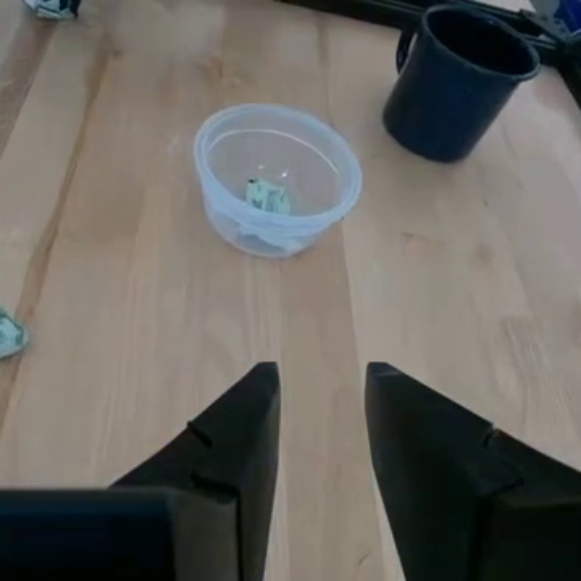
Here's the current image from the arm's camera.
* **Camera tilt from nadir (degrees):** 39 degrees
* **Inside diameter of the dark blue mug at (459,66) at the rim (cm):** 7.9 centimetres
